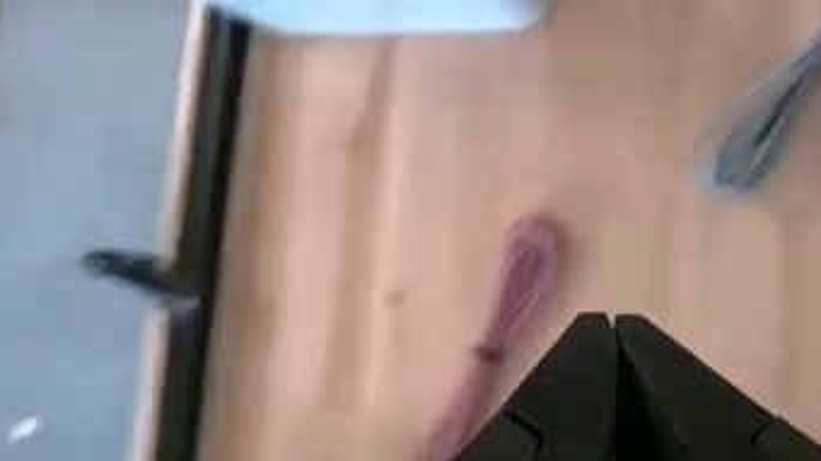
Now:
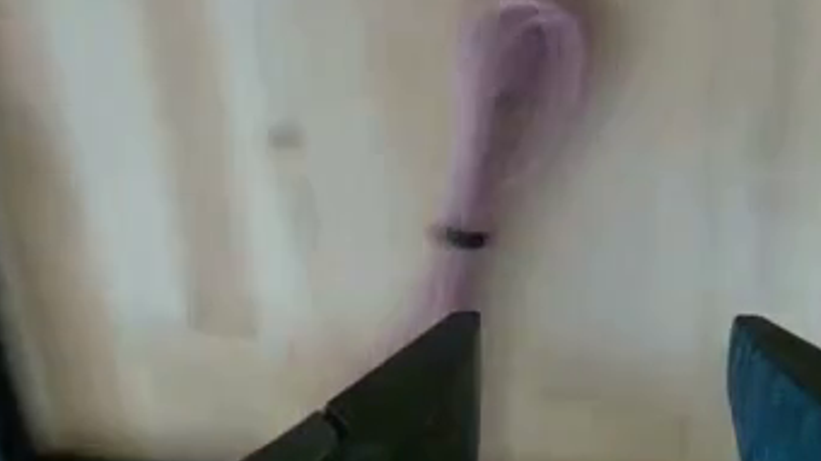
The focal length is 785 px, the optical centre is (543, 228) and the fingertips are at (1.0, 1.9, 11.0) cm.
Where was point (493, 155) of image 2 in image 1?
[508, 308]
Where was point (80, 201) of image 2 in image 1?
[276, 331]
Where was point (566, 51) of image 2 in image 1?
[547, 257]
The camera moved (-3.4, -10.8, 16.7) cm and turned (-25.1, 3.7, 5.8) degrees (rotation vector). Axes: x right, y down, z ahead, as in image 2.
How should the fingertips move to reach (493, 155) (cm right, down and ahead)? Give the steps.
Match in image 1: (508, 308)
Lens distortion: small
Without the rotation = (508, 308) rotated by (25.1, -3.7, -5.8) degrees = (443, -40)
Disparity in y = -40 - 155 = -195 px
Pixels from centre = -40 - 228 = -268 px
Depth = (focal length * move down - pixels from centre * move ahead) / disparity = (785 * (-10.8) - (-268) * 16.7) / (-195) = (-8478 - (-4475.6)) / (-195) = -4002.4 / (-195) = 20.5 cm
Right of the camera = (x - centre x) * depth / focal length = (493 - 543) * 20.5 / 785 = -1.3 cm
Down from the camera = (y - centre y) * depth / focal length = (155 - 228) * 20.5 / 785 = -1.9 cm
From the fingertips = (right, down, depth) - fingertips = (-1.3, -1.9, 20.5) - (1.0, 1.9, 11.0) = (-2.3, -3.8, 9.5) cm
Would closing now pinch that exact spot? no
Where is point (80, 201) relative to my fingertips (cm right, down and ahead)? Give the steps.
Match in image 1: (276, 331)
Lens distortion: small
Without the rotation = (276, 331) rotated by (25.1, -3.7, -5.8) degrees = (202, 9)
Disparity in y = 9 - 201 = -192 px
Pixels from centre = 9 - 228 = -219 px
Depth = (focal length * move down - pixels from centre * move ahead) / disparity = (785 * (-10.8) - (-219) * 16.7) / (-192) = (-8478 - (-3657.3)) / (-192) = -4820.7 / (-192) = 25.1 cm
Right of the camera ≈ -15.0 cm
Down from the camera ≈ -0.9 cm
From the fingertips = (right, down, depth) - fingertips = (-15.0, -0.9, 25.1) - (1.0, 1.9, 11.0) = (-16.0, -2.8, 14.1) cm
Would closing now pinch that exact spot? no
